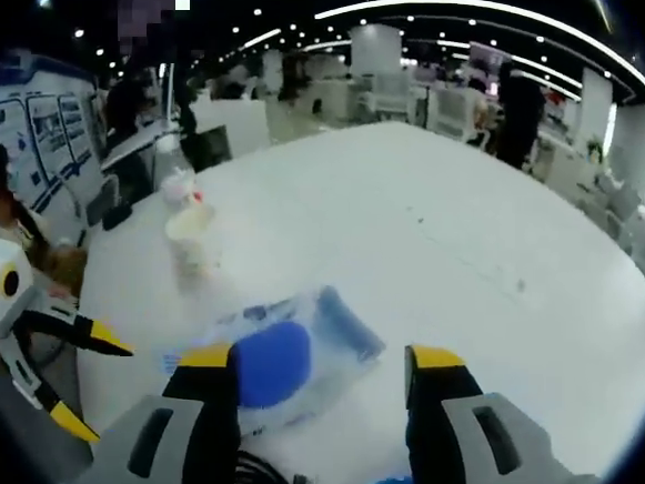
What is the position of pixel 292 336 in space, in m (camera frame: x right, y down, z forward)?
(-0.029, 0.093, 0.217)

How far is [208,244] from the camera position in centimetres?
25.6

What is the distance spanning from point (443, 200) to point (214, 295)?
1.405 ft

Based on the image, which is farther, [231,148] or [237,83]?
[237,83]

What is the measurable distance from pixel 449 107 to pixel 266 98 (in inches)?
159.25

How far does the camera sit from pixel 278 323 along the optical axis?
0.749ft

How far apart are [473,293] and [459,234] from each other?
120mm

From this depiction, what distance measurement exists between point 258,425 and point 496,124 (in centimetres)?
281.2

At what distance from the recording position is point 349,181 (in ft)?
1.556

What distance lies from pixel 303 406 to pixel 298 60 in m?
5.644

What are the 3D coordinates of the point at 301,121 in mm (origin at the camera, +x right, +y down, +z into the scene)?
(-383, -2220, 3923)

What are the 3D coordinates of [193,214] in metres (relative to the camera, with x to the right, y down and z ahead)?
(-0.169, -0.036, 0.276)

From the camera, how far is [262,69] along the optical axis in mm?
4032

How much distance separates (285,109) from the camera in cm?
448.5

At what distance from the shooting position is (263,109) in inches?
69.69

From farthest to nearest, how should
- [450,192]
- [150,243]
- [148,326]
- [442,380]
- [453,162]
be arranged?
[453,162], [450,192], [150,243], [148,326], [442,380]

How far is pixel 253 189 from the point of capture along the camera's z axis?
1.540 ft

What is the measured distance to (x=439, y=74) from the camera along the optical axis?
92.73 inches

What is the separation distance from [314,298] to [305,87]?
5.443m

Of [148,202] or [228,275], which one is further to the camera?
[148,202]

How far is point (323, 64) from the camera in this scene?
410.3cm

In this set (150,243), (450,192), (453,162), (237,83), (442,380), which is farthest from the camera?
(237,83)
